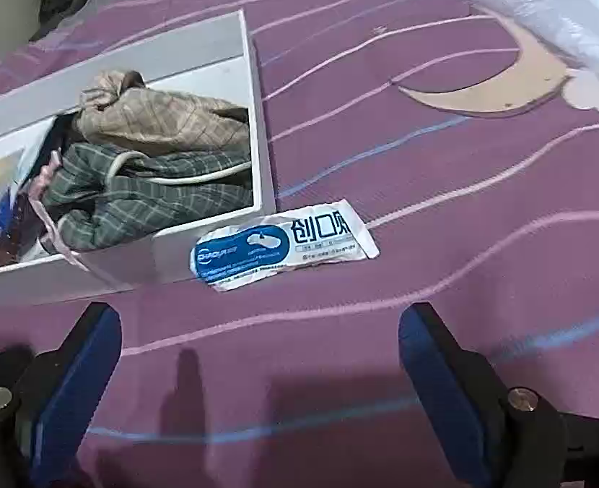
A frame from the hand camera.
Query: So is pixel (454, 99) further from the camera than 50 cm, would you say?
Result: No.
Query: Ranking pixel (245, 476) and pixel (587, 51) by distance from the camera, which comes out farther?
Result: Pixel (587, 51).
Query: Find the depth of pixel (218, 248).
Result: About 17.6 cm.
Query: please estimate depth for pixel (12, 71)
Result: About 36.1 cm.
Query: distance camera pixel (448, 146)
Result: About 19.7 cm.
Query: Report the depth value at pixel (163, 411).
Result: About 15.2 cm.
